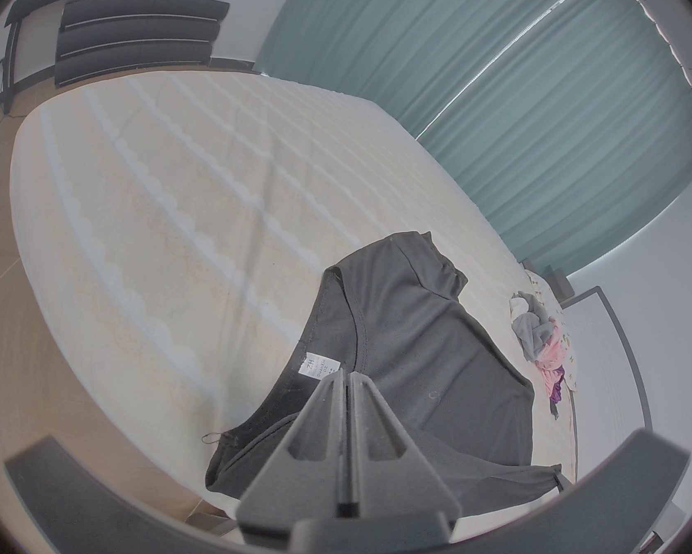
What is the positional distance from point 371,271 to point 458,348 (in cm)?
19.4

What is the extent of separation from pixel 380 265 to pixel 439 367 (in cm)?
16.1

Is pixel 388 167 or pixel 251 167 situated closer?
pixel 251 167

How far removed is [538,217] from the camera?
3.979 ft

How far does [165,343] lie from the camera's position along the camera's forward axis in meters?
0.119

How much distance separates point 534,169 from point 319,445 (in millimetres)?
1798

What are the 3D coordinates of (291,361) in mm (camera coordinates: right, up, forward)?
(-45, -70, 167)

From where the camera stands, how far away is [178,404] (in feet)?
0.353

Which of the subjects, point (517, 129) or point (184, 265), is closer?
point (184, 265)

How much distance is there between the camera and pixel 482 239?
2.515 feet

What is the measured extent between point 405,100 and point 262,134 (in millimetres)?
1453

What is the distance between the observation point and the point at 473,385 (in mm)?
291

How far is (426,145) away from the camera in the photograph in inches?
51.57

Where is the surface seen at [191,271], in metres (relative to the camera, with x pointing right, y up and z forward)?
(-0.126, 0.003, 0.152)

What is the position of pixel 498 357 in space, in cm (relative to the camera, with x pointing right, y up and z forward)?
(31.5, -16.9, 37.1)

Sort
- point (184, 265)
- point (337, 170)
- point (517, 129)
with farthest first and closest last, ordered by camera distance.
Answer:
point (517, 129)
point (337, 170)
point (184, 265)

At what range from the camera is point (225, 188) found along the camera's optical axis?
0.671 feet

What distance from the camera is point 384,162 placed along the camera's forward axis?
515mm

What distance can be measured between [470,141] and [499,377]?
4.853 feet

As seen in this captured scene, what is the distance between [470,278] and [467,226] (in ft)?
1.069

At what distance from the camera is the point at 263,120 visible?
0.310m

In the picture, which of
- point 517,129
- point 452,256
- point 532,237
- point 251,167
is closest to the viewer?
point 251,167

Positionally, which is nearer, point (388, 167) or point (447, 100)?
point (388, 167)
